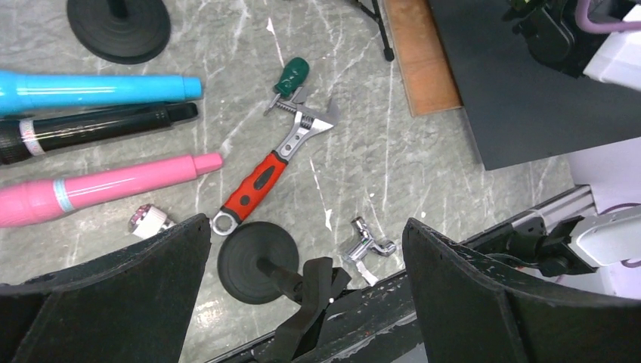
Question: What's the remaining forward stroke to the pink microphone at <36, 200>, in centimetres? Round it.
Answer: 11 cm

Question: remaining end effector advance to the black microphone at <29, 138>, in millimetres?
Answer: 161 mm

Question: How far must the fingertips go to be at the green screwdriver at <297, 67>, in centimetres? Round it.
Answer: 36 cm

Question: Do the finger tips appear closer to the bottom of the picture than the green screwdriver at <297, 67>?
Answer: Yes

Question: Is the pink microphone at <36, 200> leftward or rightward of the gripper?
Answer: Left

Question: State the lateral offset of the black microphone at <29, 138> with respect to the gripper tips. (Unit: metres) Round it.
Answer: 0.29 m to the left

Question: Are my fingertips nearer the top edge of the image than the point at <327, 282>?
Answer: Yes

